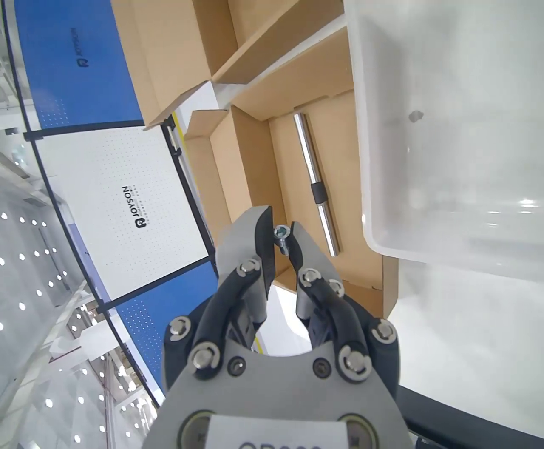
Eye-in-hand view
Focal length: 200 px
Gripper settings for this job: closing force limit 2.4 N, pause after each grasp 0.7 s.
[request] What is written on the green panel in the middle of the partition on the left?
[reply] The middle panel is white, not green, and it reads JOYSON.
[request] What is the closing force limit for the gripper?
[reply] The closing force limit is 2.4 N.
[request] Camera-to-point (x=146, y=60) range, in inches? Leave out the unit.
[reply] 16.0
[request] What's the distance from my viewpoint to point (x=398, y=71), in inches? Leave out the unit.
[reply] 7.6
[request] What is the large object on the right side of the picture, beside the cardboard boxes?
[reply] A translucent plastic bin
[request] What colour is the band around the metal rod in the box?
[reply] Black
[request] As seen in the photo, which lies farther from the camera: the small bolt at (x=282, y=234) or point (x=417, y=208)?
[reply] point (x=417, y=208)
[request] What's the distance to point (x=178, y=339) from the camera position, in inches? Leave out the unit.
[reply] 2.7
